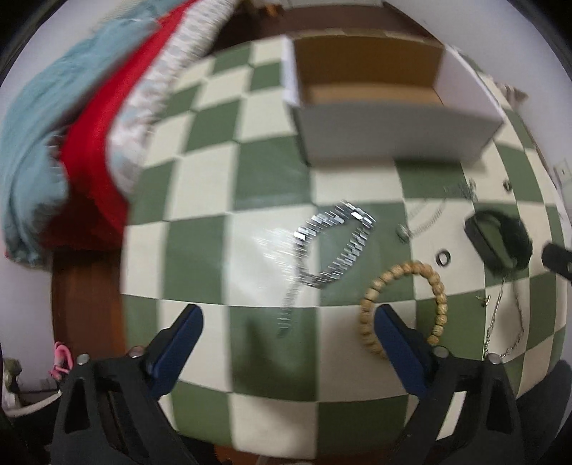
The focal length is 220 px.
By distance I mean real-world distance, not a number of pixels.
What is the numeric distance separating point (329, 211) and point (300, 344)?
105 millimetres

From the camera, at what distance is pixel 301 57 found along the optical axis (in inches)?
6.56

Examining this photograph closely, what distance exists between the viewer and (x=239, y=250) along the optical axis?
0.588 feet

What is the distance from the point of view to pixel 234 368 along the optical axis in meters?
0.157

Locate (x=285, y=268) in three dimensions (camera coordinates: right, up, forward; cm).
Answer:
(-0.2, -2.0, 16.9)

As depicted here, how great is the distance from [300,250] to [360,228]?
0.050 meters

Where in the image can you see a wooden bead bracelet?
(434, 282)

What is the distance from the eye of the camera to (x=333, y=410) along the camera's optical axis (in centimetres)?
13.5

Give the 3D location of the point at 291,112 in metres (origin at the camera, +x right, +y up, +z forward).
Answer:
(0.002, 0.084, 0.123)

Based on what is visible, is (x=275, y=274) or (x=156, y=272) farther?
(x=156, y=272)

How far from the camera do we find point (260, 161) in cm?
19.5

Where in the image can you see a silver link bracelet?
(332,251)

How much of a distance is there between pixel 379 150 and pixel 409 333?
5.64 inches

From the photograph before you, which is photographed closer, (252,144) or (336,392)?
(336,392)

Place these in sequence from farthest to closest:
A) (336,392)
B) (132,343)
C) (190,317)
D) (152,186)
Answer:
(152,186)
(132,343)
(336,392)
(190,317)

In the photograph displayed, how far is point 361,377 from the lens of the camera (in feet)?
0.452

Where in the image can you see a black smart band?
(500,239)

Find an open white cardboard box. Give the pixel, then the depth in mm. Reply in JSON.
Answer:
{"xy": [389, 140], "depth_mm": 144}

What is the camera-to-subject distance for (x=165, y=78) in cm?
30.5

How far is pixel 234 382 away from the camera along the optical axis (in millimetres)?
155

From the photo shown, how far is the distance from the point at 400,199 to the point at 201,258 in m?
0.179
